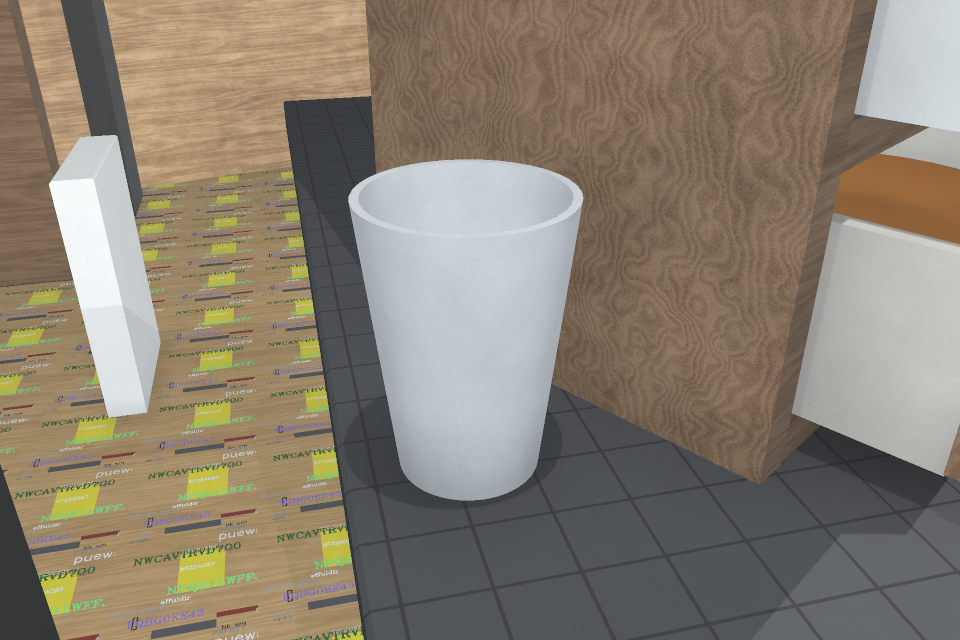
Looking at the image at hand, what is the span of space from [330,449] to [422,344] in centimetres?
148.9

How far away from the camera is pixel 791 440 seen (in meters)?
0.304

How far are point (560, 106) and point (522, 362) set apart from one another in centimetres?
10.0

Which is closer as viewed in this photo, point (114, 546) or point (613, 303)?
point (613, 303)

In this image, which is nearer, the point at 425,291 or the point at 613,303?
the point at 425,291

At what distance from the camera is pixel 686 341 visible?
29.4 cm

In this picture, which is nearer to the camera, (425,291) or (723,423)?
(425,291)

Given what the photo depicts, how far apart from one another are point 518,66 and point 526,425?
0.434 feet

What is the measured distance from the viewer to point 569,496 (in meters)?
0.288

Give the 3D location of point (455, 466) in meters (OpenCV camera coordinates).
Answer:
(-0.008, 0.049, 0.277)

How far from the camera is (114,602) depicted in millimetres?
1332

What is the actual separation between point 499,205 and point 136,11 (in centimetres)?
304.3

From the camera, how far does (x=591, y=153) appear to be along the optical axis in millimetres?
296

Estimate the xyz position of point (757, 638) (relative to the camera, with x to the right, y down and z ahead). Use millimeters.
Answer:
(78, 90, 234)

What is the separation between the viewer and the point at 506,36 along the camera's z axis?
1.002 ft

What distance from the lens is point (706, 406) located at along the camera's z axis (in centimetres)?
29.8

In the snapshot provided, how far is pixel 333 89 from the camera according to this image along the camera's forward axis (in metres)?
3.327

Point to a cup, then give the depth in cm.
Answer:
(467, 313), 24.3 cm
